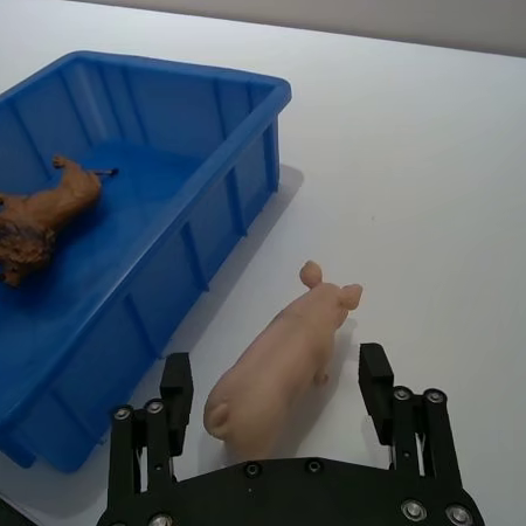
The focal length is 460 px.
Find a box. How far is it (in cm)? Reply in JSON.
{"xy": [241, 78], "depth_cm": 28.8}
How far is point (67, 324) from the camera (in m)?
0.163
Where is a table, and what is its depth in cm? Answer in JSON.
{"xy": [498, 188], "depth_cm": 30.2}
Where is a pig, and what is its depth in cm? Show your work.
Location: (293, 336)
Edge pixels: (225, 445), (341, 287)
Apparent span = sqrt((341 - 225)**2 + (445 - 287)**2) = 196 px
Actual span ~ 8.3 cm
Depth = focal length * actual span / apparent span = 460 * 8.3 / 196 = 19.5 cm
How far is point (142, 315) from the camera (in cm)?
20.2
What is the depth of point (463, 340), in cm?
22.8
